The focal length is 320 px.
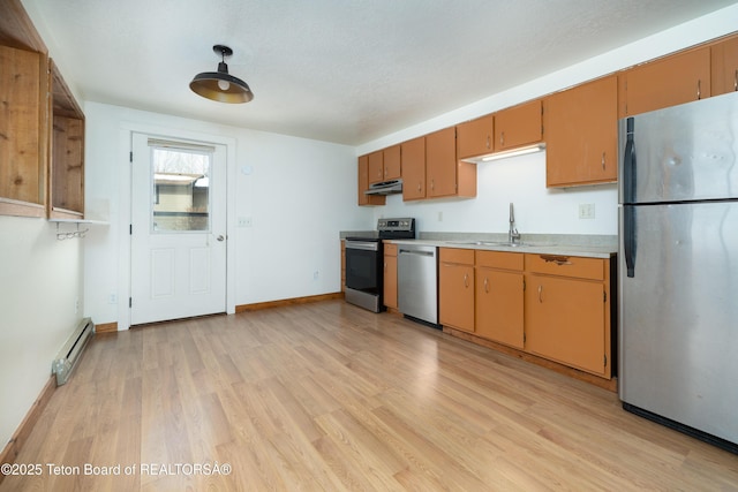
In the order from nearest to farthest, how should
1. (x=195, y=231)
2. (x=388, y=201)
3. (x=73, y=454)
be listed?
(x=73, y=454), (x=195, y=231), (x=388, y=201)

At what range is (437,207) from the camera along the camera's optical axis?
4074 mm

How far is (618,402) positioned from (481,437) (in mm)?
1015

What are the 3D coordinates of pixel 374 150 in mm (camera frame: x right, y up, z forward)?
(77, 1418, 4777)

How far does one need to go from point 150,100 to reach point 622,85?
4.09 meters

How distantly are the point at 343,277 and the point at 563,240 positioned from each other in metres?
3.03

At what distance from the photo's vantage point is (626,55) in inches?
89.4

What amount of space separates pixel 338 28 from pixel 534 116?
5.71 feet

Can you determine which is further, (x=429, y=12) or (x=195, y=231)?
(x=195, y=231)

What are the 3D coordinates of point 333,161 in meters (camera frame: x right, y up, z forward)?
(-0.53, 1.27, 4.88)

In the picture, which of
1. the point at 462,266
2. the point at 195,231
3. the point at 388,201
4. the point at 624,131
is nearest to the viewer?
the point at 624,131

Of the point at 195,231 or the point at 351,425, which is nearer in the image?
the point at 351,425

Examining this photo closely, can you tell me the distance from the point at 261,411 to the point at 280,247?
110 inches

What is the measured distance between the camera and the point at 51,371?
2072 millimetres

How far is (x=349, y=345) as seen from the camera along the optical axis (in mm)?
2941

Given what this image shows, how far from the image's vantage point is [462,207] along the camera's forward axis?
373 cm

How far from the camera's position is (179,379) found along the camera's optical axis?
7.45ft

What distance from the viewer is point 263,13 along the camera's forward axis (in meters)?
1.94

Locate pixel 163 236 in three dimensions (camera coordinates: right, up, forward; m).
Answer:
(-2.33, 0.10, 3.65)

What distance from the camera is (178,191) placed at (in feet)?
12.2

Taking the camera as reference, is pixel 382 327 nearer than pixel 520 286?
No

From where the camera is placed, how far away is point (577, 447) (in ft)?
5.13

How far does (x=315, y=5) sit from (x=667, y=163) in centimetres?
212
